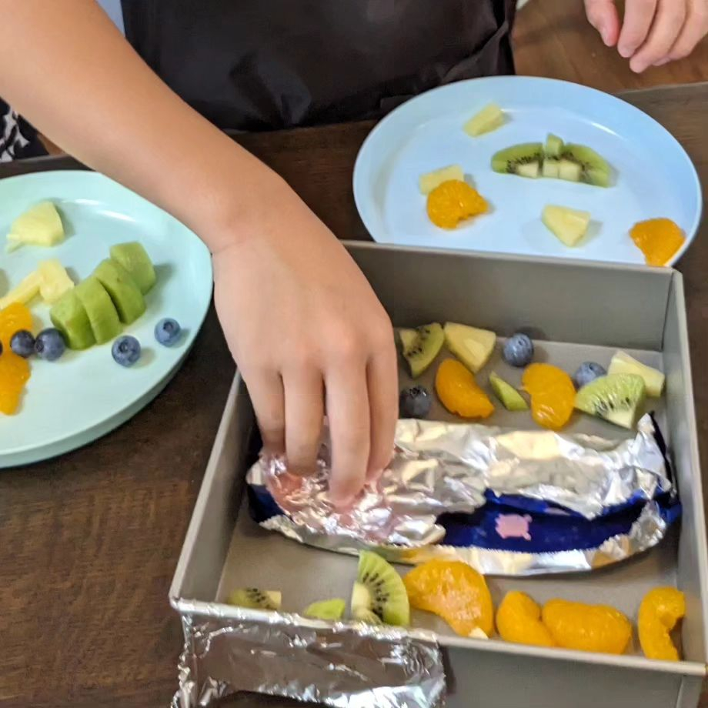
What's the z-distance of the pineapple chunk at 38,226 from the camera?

It's about 736 mm away.

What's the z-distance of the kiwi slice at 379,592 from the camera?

It's about 579 mm away.

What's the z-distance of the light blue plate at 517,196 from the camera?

It's about 760 mm away.

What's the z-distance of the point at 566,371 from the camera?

It's about 678 mm away.

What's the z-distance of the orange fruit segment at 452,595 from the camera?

It's about 575 mm away.

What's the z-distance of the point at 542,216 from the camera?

It's about 746 mm away.

